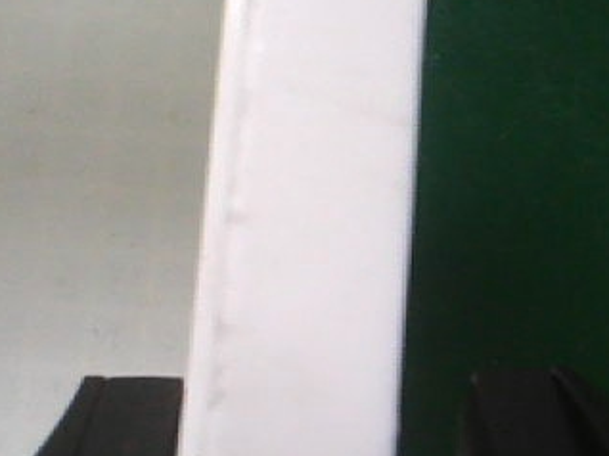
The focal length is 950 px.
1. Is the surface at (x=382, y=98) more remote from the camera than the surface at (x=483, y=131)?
no
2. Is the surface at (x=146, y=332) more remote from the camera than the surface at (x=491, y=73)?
no
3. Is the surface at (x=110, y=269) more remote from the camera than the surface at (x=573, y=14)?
no
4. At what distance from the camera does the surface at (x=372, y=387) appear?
8.9 centimeters
